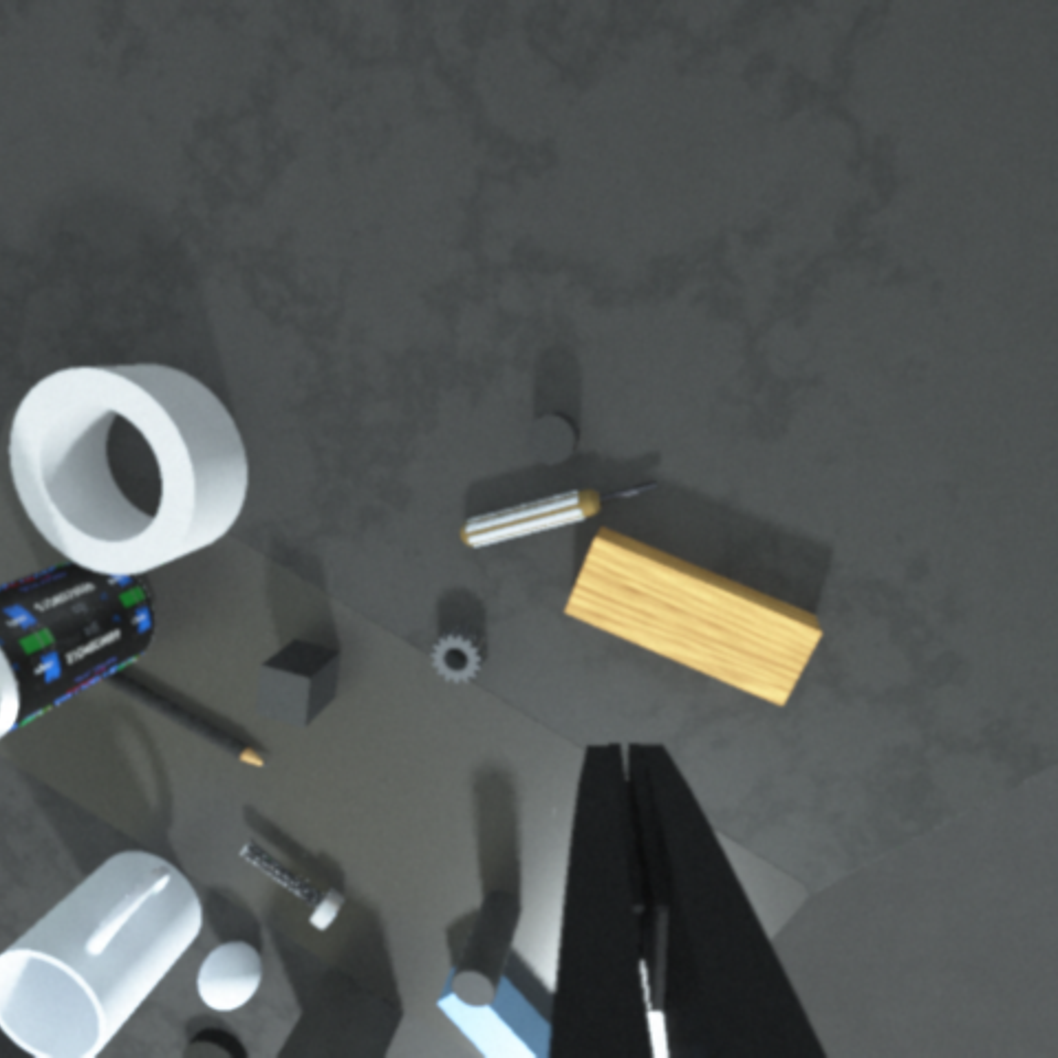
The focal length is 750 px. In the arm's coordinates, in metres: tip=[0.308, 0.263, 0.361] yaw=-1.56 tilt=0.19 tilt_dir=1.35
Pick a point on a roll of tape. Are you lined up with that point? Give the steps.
Roll of tape: pixel (87, 486)
Spot straight below the gripper: (679, 467)
Error right in the picture ≈ -0.343 m
Error up in the picture ≈ -0.015 m
Picture right, in the arm's axes = (cos(yaw), sin(yaw)) = (cos(-1.56), sin(-1.56)) = (0.011, -1.000)
Picture up, in the arm's axes = (-sin(yaw), cos(yaw)) = (1.000, 0.011)
Move = error right × picture right + error up × picture up = -0.343 × (0.011, -1.000) + (-0.015) × (1.000, 0.011) = (-0.019, 0.343) m
New position = tip + move = (0.308, 0.263) + (-0.019, 0.343) = (0.289, 0.606) m
Distance to move = √((-0.019)² + 0.343²) = 0.344 m
Lined up (within 0.02 m)? 0.344 ≥ 0.02, so no
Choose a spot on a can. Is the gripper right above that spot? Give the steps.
Can: pixel (20, 649)
Spot straight below the gripper: (679, 467)
Error right in the picture ≈ -0.328 m
Error up in the picture ≈ -0.084 m
Picture right, in the arm's axes = (cos(yaw), sin(yaw)) = (cos(-1.56), sin(-1.56)) = (0.011, -1.000)
Picture up, in the arm's axes = (-sin(yaw), cos(yaw)) = (1.000, 0.011)
Move = error right × picture right + error up × picture up = -0.328 × (0.011, -1.000) + (-0.084) × (1.000, 0.011) = (-0.088, 0.327) m
New position = tip + move = (0.308, 0.263) + (-0.088, 0.327) = (0.220, 0.590) m
Distance to move = √((-0.088)² + 0.327²) = 0.339 m
Lined up (within 0.02 m)? 0.339 ≥ 0.02, so no
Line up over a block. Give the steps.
Block: pixel (693, 616)
Spot straight below the gripper: (679, 467)
Error right in the picture ≈ 0.010 m
Error up in the picture ≈ -0.073 m
Picture right, in the arm's axes = (cos(yaw), sin(yaw)) = (cos(-1.56), sin(-1.56)) = (0.011, -1.000)
Picture up, in the arm's axes = (-sin(yaw), cos(yaw)) = (1.000, 0.011)
Move = error right × picture right + error up × picture up = 0.010 × (0.011, -1.000) + (-0.073) × (1.000, 0.011) = (-0.073, -0.011) m
New position = tip + move = (0.308, 0.263) + (-0.073, -0.011) = (0.235, 0.252) m
Distance to move = √((-0.073)² + (-0.011)²) = 0.074 m
Lined up to begin with (within 0.02 m)? 0.074 ≥ 0.02, so no
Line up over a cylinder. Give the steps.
Cylinder: pixel (486, 951)
Spot straight below the gripper: (679, 467)
Error right in the picture ≈ -0.100 m
Error up in the picture ≈ -0.277 m
Picture right, in the arm's axes = (cos(yaw), sin(yaw)) = (cos(-1.56), sin(-1.56)) = (0.011, -1.000)
Picture up, in the arm's axes = (-sin(yaw), cos(yaw)) = (1.000, 0.011)
Move = error right × picture right + error up × picture up = -0.100 × (0.011, -1.000) + (-0.277) × (1.000, 0.011) = (-0.278, 0.097) m
New position = tip + move = (0.308, 0.263) + (-0.278, 0.097) = (0.030, 0.360) m
Distance to move = √((-0.278)² + 0.097²) = 0.294 m
Lined up to begin with (within 0.02 m)? 0.294 ≥ 0.02, so no
